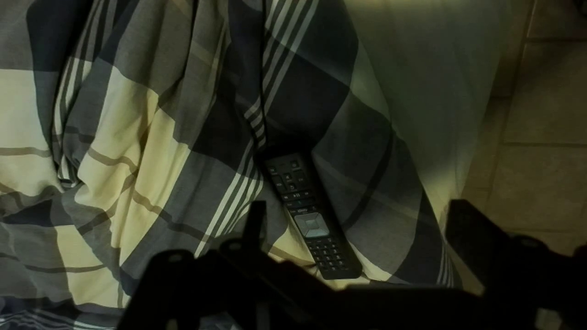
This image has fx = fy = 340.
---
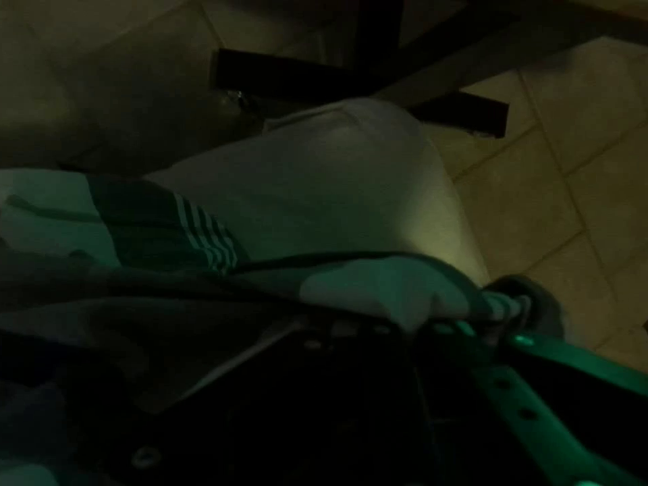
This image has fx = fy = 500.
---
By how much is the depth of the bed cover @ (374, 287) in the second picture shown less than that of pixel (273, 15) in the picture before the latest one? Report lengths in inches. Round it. 6 inches
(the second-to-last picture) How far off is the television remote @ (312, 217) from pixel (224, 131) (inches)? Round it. 5 inches
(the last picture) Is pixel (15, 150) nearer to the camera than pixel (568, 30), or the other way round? pixel (568, 30)
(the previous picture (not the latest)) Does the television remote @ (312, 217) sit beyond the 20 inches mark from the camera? no
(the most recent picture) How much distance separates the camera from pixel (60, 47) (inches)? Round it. 38 inches
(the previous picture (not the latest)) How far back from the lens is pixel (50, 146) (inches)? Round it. 13 inches
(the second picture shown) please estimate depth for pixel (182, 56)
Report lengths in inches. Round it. 40 inches
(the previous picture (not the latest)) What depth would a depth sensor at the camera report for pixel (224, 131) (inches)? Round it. 12 inches
